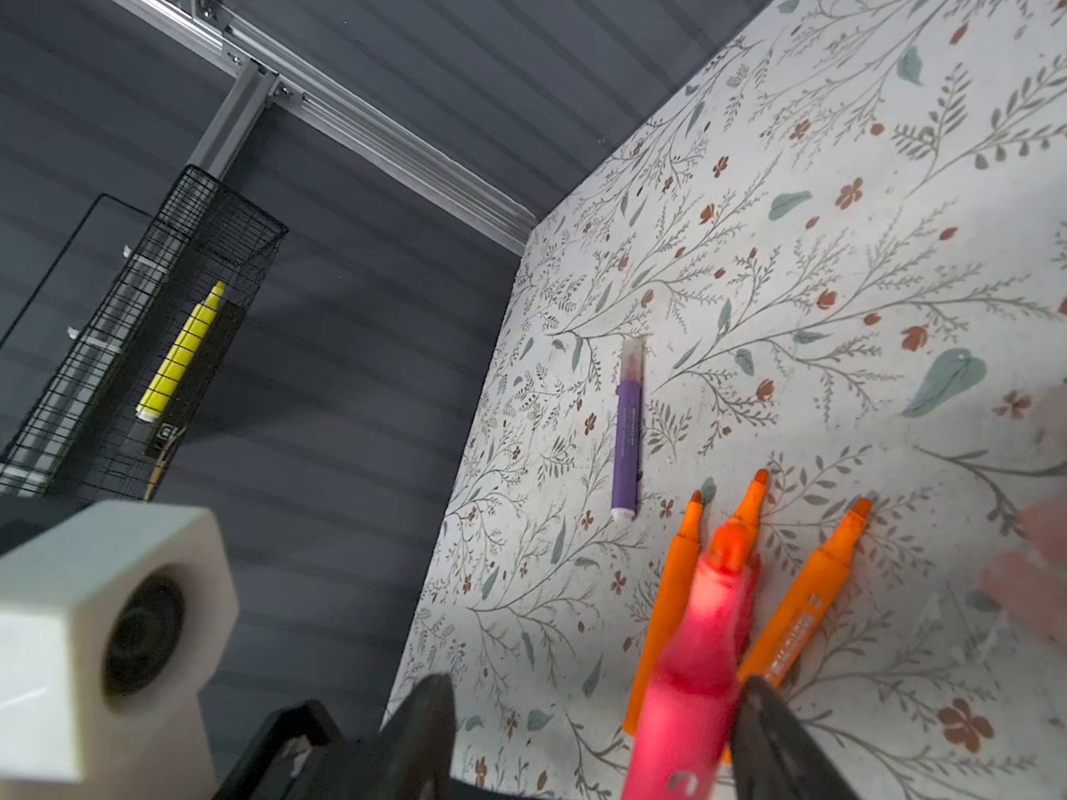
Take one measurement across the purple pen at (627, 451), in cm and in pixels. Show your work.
True size ≈ 13.4 cm
Edges: (623, 520), (634, 338)
Size in the image = sqrt((634 - 623)^2 + (520 - 338)^2) = 182 px
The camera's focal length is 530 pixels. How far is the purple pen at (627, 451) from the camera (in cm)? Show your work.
Depth = focal length * true size / size in the image = 530 * 13.4 / 182 = 39.0 cm
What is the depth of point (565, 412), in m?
0.483
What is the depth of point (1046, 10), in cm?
23.4
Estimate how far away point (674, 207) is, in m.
0.454
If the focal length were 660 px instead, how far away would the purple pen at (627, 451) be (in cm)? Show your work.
Depth = focal length * true size / size in the image = 660 * 13.4 / 182 = 48.6 cm
